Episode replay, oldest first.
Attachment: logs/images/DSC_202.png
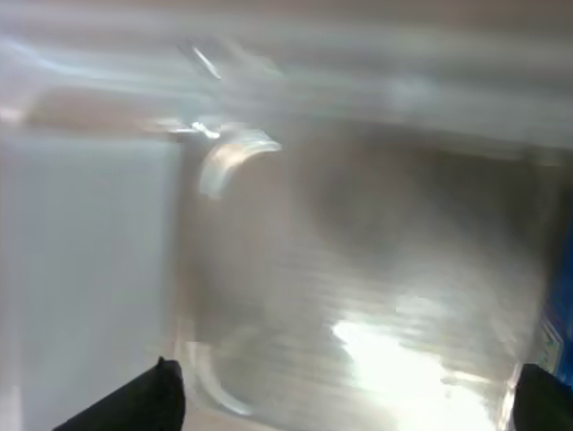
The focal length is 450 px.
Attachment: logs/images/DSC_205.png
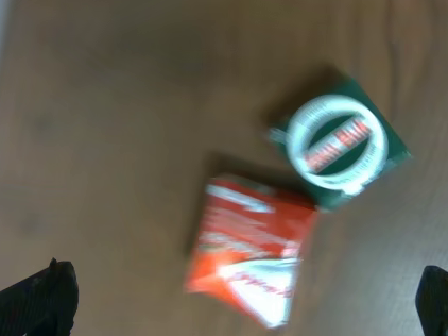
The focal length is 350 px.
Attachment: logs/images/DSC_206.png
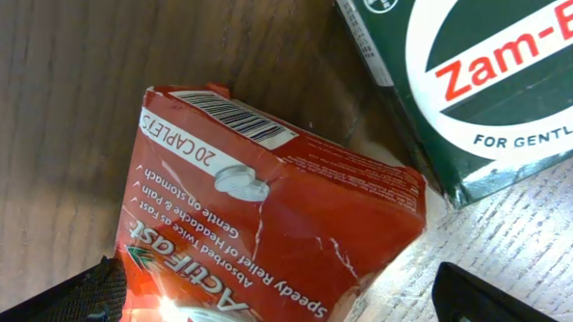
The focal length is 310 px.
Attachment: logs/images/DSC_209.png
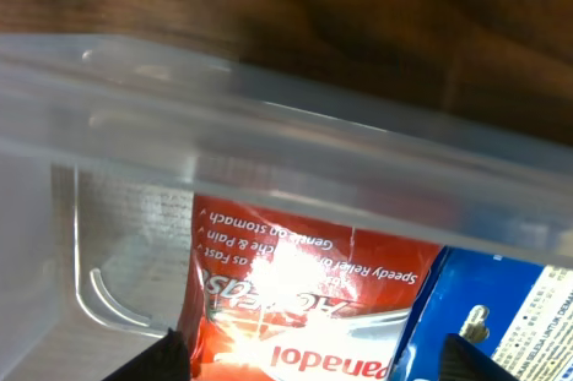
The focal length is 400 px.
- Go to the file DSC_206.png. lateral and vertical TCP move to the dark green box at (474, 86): 4 centimetres to the right, 6 centimetres up
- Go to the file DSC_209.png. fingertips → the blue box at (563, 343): 9 centimetres
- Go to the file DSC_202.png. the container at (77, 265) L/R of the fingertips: left
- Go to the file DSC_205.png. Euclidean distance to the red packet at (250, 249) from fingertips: 13 centimetres
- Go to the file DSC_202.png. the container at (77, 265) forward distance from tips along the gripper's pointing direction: 8 centimetres
